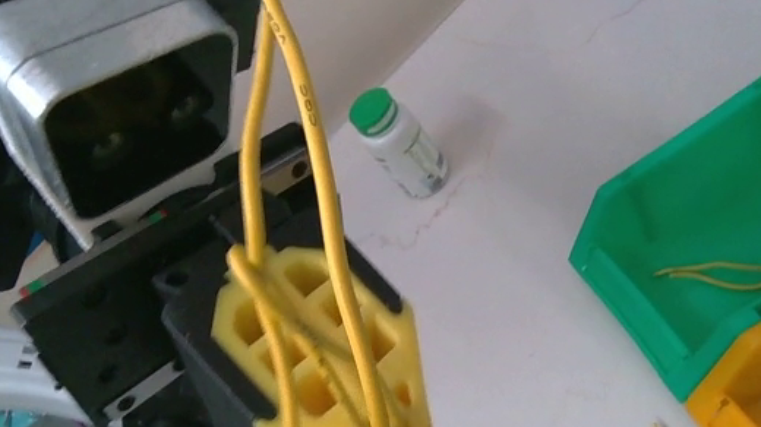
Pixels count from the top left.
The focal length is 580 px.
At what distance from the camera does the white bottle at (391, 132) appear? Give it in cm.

47.0cm.

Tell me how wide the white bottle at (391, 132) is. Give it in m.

0.045m.

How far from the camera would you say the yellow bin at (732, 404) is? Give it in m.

0.294m.

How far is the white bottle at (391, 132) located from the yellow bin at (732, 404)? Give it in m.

0.304m.

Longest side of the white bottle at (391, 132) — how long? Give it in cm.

11.3cm.

